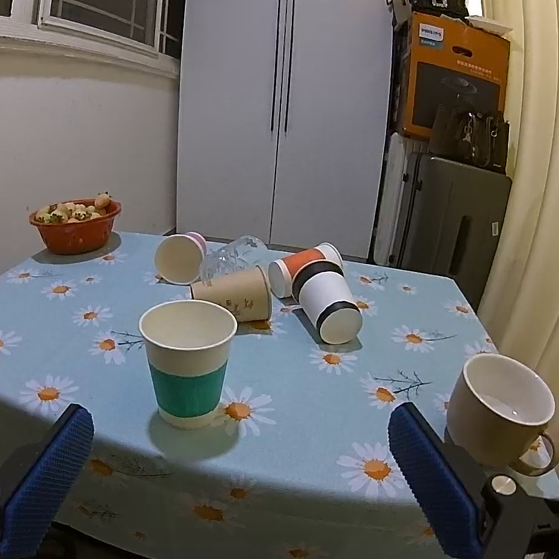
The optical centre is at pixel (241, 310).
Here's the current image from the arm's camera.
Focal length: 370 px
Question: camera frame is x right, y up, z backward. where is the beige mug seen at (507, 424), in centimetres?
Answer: (20.9, -9.0, -21.8)

